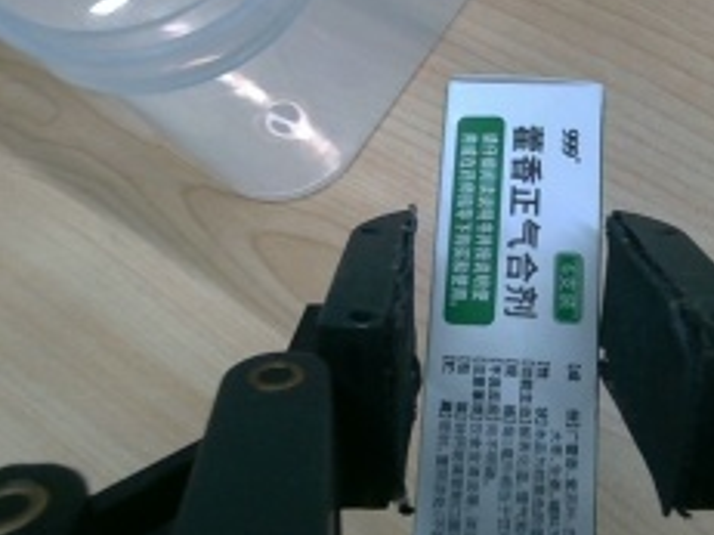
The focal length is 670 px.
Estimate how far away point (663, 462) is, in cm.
7.9
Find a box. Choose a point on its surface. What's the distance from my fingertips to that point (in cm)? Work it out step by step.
Where the fingertips would meet: at (506, 261), depth ~ 11.2 cm
Box: at (505, 456), depth ~ 9.0 cm
Forward = object depth - fingertip depth = 9.0 - 11.2 = -2.2 cm
Right of the fingertips ~ -0.2 cm
Down from the fingertips ~ 2.5 cm
Distance = sqrt(forward**2 + right**2 + down**2) = sqrt((-2.2)**2 + (-0.2)**2 + 2.5**2) = 3.3 cm
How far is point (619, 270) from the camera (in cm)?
9.2
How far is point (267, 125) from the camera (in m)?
0.22
